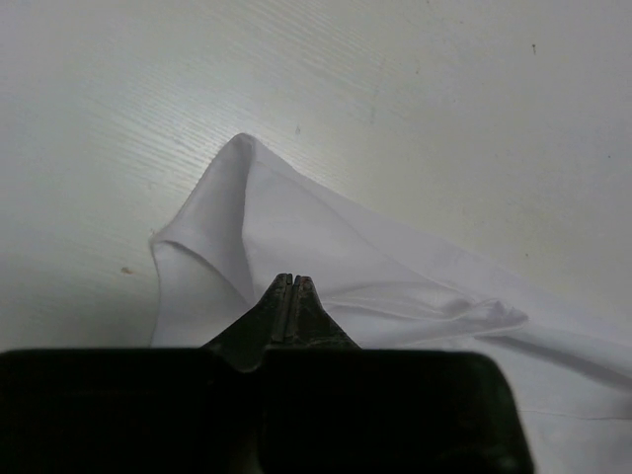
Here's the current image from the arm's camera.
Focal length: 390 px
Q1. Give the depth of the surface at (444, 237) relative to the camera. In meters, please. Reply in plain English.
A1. Maybe 0.338 meters.

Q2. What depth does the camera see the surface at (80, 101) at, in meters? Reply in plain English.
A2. 0.234 meters from the camera.

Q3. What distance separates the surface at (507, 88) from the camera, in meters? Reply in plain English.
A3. 0.357 meters.

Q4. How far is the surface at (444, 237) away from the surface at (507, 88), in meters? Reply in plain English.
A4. About 0.155 meters.

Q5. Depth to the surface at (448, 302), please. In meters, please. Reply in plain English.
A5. Around 0.339 meters.

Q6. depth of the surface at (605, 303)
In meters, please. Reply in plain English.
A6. The surface at (605, 303) sits about 0.421 meters away.

